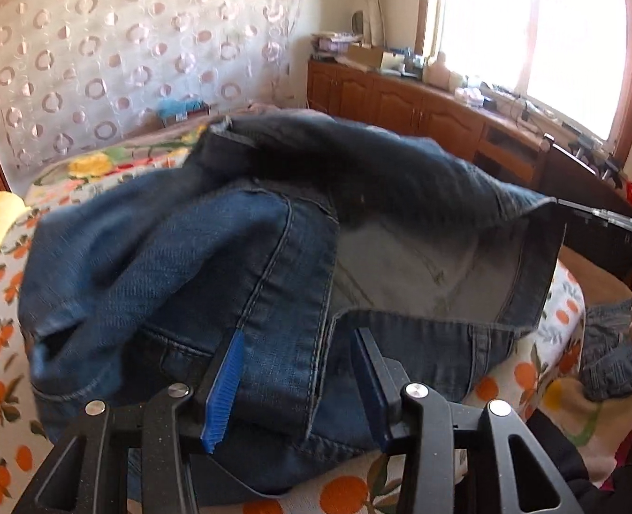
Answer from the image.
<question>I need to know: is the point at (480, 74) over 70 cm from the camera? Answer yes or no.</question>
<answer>Yes.</answer>
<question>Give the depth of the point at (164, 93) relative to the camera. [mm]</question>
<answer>1484 mm.</answer>
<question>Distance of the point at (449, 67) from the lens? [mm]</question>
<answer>1285 mm from the camera.</answer>
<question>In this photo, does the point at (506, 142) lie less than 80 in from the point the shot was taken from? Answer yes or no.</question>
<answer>Yes.</answer>
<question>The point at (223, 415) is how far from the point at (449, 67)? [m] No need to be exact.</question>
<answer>That's roughly 1.86 m.</answer>
